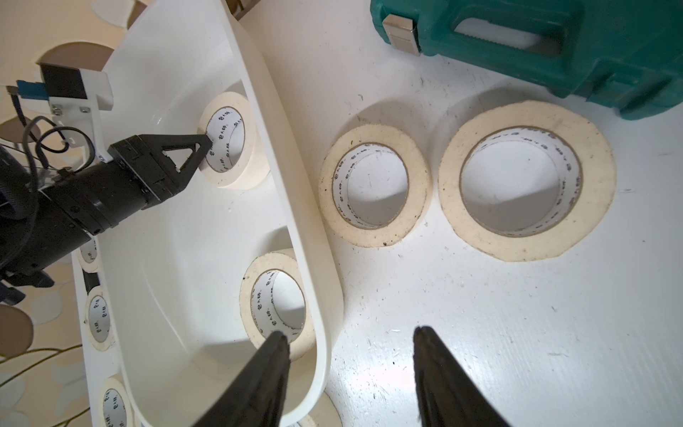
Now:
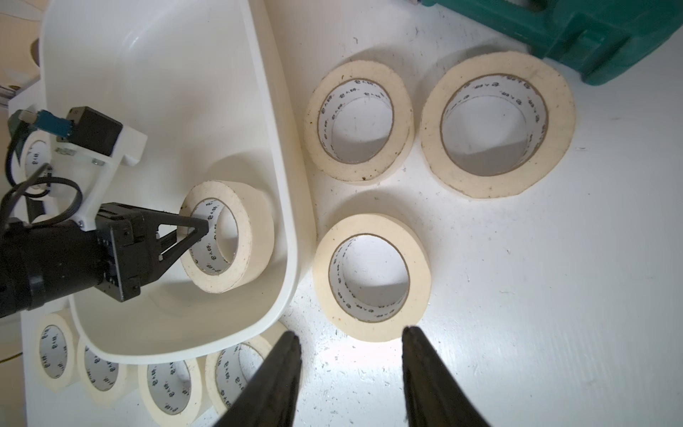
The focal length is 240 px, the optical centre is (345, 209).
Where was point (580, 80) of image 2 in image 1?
[616, 116]
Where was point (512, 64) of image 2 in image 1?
[532, 115]
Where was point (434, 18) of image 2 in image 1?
[439, 66]
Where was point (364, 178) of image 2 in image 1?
[385, 244]
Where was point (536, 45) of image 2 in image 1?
[557, 88]
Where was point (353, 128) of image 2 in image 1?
[368, 185]
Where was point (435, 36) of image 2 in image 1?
[442, 84]
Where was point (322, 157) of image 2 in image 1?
[340, 223]
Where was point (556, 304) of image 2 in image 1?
[620, 367]
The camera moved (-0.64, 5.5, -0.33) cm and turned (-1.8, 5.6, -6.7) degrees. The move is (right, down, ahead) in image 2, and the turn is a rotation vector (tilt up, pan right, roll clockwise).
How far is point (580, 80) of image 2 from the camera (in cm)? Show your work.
Match in image 1: (616, 116)
Lens distortion: small, but non-square pixels can throw off triangulation
Depth by eye ≈ 21.3 cm
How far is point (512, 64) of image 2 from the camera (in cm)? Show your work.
Match in image 1: (532, 115)
Lens distortion: small, but non-square pixels can throw off triangulation
Depth by eye ≈ 19.7 cm
